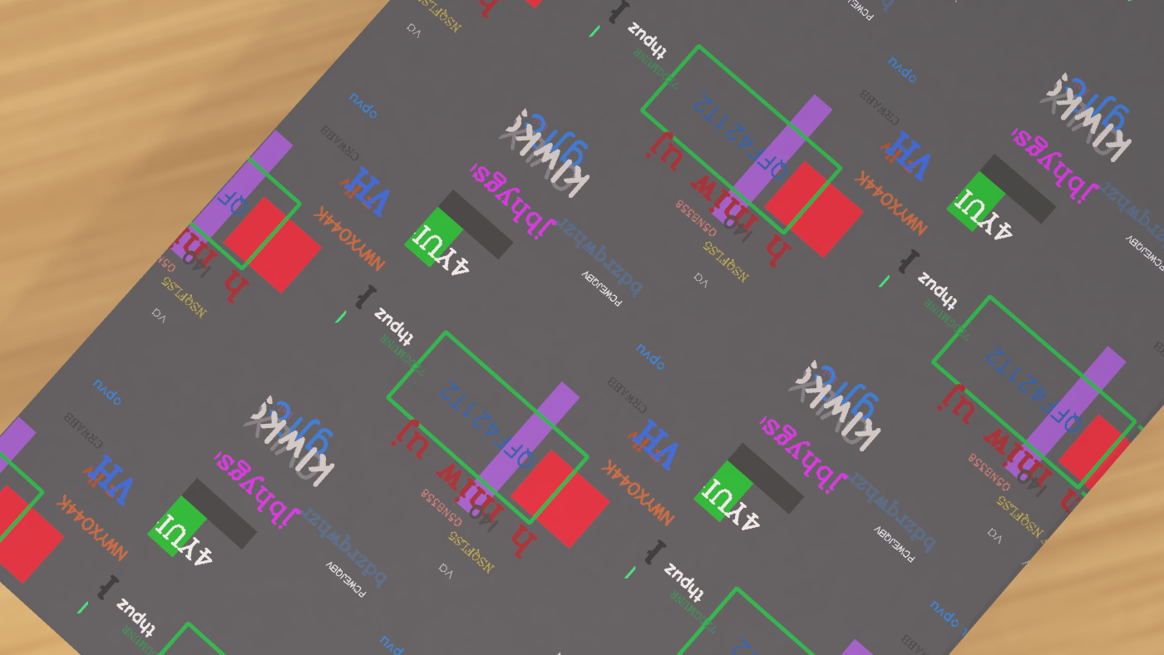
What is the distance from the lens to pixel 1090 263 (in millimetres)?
294

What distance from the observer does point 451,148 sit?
11.67 inches

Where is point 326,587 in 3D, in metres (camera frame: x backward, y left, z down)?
(-0.292, 0.041, 0.042)

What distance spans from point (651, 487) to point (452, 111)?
0.069 m

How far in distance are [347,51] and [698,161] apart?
0.060 meters

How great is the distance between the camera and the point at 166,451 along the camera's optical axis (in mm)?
294

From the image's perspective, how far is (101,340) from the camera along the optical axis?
29.5 centimetres

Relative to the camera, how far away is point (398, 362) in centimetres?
29.4

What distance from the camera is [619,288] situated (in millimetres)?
294

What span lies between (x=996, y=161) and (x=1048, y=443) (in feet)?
0.152

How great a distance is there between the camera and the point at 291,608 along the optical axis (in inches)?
11.48

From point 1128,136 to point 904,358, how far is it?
51 mm

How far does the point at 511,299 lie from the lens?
0.966 ft

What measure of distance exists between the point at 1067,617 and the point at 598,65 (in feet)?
0.405

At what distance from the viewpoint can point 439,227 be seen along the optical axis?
0.969 feet

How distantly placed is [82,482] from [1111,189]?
173 millimetres

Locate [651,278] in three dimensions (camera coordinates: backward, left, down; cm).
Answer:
(-29.4, -1.1, -0.8)

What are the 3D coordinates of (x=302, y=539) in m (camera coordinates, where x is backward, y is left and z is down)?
(-0.292, 0.045, 0.034)
